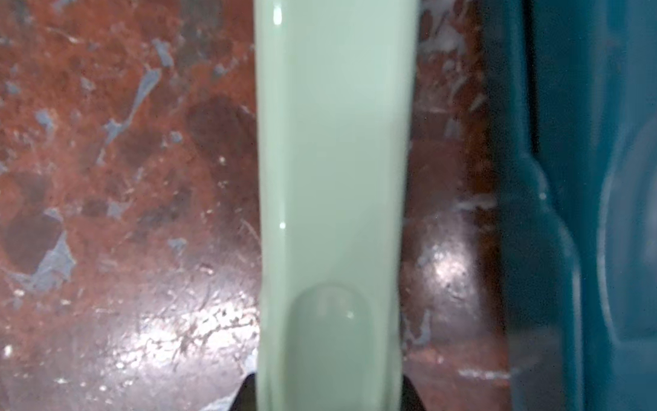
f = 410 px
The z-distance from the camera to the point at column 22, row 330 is 11.0 centimetres.
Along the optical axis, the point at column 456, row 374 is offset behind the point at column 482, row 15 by 3.5 centimetres.
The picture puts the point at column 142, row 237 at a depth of 10.0 centimetres.
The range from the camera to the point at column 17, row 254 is 10.2 centimetres.
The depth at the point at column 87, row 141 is 9.1 centimetres.
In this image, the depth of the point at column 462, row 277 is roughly 10.2 centimetres.
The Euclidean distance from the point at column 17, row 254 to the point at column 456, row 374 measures 11.5 centimetres.
